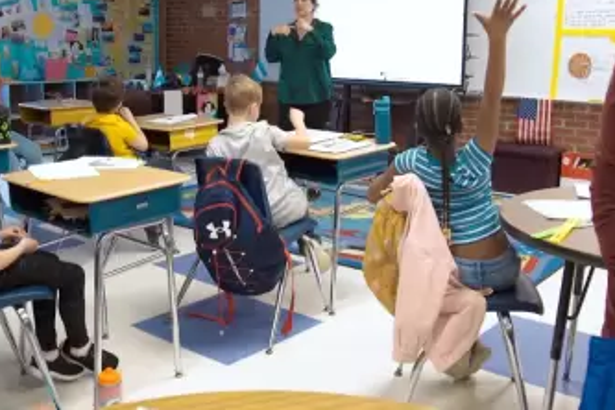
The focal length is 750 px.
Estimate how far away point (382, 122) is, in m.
3.753
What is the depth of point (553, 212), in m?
2.337
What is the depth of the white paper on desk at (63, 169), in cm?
298.0
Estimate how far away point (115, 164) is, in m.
3.182
